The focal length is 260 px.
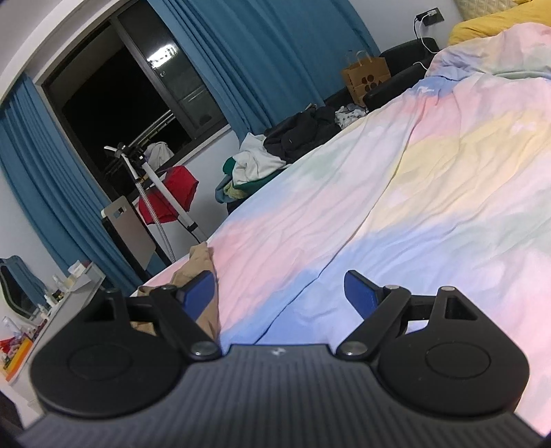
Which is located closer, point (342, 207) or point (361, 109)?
point (342, 207)

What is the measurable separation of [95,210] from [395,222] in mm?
2013

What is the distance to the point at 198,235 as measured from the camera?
1.237 meters

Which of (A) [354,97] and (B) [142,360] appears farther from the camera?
(A) [354,97]

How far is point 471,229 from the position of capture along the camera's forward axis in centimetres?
24.0

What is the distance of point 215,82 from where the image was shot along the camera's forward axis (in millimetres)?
1471

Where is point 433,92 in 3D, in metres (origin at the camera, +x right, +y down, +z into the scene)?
(0.461, -0.372, 0.604)

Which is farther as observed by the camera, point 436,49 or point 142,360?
point 436,49

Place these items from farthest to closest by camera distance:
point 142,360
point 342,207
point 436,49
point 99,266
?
point 99,266 > point 436,49 > point 342,207 > point 142,360

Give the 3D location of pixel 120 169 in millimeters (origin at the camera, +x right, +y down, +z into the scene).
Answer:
(-1510, -439, 2049)

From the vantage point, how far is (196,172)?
1.718m

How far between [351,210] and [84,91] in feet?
7.785

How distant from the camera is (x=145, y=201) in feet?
3.836

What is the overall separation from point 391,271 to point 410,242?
5.0cm

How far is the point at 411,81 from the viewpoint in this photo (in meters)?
1.005

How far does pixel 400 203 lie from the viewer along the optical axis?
0.362 m

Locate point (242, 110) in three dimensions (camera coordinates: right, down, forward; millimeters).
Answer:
(-249, -706, 1591)

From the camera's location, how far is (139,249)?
1122 mm

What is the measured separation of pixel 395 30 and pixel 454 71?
109.8 centimetres

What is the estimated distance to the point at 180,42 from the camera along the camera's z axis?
1.322 meters

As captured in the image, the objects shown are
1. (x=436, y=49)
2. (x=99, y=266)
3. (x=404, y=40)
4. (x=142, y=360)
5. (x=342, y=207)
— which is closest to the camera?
(x=142, y=360)

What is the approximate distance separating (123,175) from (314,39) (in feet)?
6.667

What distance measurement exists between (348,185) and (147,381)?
48.8 centimetres
